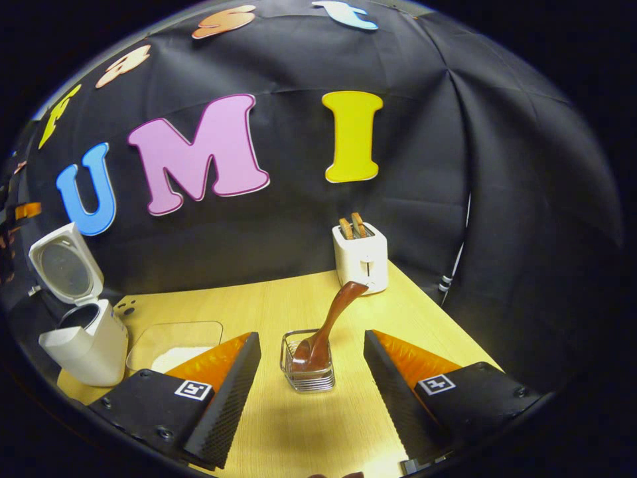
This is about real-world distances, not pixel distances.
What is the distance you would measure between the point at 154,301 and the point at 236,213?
0.514 metres

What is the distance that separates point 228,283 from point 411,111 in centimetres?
83.0

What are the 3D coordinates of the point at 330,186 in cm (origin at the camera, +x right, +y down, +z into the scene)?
(3.5, -16.1, 56.3)

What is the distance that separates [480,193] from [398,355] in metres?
0.610

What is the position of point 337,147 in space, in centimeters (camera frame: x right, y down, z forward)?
(5.3, -26.9, 50.5)

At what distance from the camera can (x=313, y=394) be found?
258 millimetres

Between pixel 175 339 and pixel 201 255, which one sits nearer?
pixel 175 339

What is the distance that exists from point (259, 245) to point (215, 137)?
36.4 centimetres

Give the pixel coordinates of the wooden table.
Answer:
(288, 425)

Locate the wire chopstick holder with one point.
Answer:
[313,385]

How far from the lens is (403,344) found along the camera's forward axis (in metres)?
0.109

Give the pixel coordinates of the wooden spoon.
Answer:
(332, 322)

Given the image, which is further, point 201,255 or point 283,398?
point 201,255

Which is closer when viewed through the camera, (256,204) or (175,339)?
(175,339)

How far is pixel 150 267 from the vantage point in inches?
21.47

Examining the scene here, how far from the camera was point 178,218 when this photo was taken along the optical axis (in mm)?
492

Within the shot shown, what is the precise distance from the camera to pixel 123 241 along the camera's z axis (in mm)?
466

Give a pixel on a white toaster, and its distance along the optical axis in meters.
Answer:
(361, 255), 0.475 meters

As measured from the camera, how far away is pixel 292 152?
0.488 meters

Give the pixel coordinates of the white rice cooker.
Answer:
(85, 335)

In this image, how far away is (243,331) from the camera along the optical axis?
435mm

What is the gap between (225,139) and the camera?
0.424 metres
